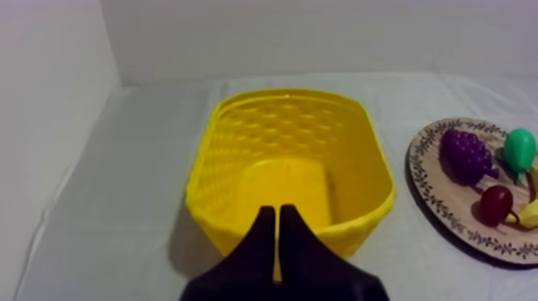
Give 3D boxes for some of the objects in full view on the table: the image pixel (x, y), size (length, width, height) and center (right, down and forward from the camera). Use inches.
yellow plastic basket: [320, 153], [9.2, 7.6, 4.4], [1.0, 1.3, 14.2] in

